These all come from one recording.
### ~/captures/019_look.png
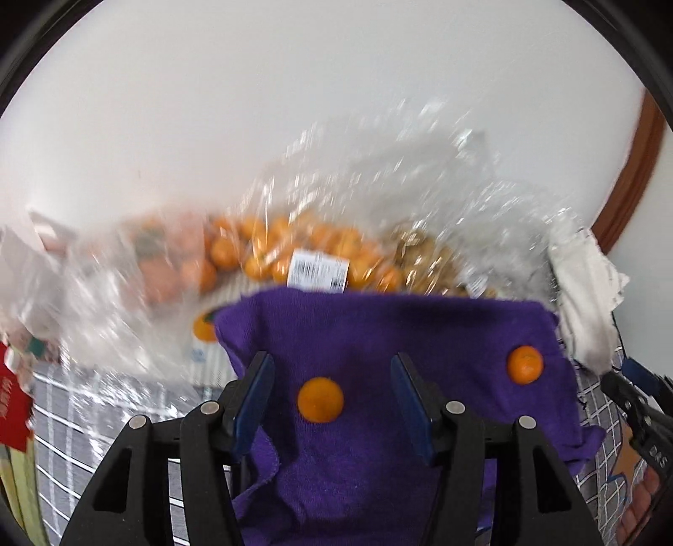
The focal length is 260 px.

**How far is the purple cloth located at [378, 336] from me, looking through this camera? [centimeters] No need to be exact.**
23 cm

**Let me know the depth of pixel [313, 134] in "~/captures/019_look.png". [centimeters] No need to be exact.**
21 cm

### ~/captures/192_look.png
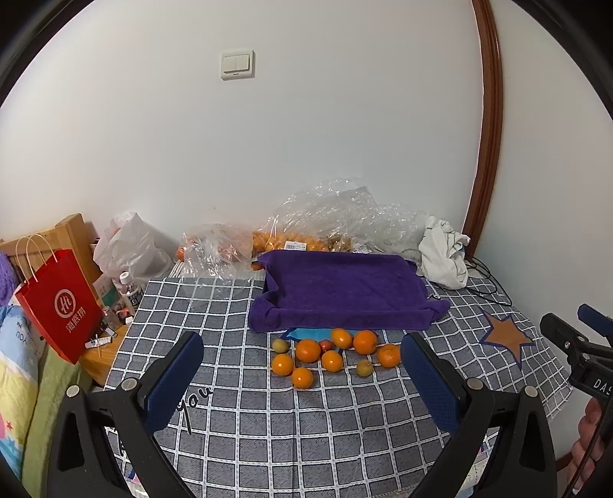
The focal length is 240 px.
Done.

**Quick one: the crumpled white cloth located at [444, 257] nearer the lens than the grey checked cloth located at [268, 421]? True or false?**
false

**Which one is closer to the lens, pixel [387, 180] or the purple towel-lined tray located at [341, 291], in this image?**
the purple towel-lined tray located at [341, 291]

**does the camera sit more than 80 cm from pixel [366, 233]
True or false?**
false

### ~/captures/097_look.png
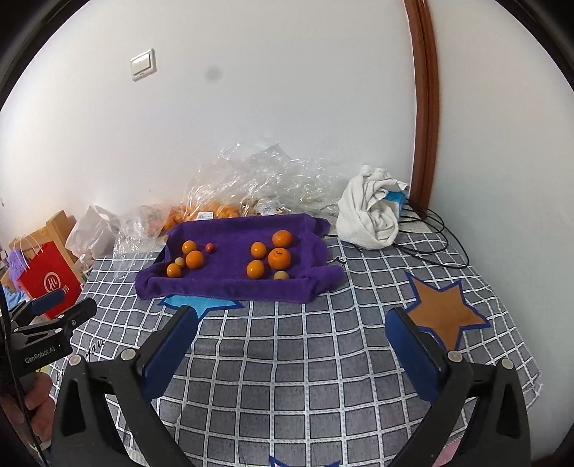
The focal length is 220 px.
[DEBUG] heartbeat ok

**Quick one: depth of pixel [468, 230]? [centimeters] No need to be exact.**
42 cm

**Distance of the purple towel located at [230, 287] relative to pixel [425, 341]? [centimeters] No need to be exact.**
32 cm

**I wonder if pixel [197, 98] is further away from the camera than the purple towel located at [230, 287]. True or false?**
true

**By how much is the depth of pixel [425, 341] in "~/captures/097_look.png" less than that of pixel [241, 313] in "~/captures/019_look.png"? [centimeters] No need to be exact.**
13 cm

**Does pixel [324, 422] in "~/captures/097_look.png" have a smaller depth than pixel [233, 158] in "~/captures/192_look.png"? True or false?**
true

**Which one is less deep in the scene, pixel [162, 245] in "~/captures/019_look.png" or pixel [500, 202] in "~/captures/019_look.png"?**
pixel [162, 245] in "~/captures/019_look.png"

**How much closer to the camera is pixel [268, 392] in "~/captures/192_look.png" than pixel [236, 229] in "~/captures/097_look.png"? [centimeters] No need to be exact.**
21 cm

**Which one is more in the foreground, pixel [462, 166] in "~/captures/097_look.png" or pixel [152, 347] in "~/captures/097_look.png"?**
pixel [152, 347] in "~/captures/097_look.png"

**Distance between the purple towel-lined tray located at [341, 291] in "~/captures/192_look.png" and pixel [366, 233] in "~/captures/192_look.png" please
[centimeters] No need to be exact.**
22 cm

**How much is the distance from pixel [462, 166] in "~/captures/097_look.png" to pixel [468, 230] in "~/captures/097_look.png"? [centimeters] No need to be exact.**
16 cm

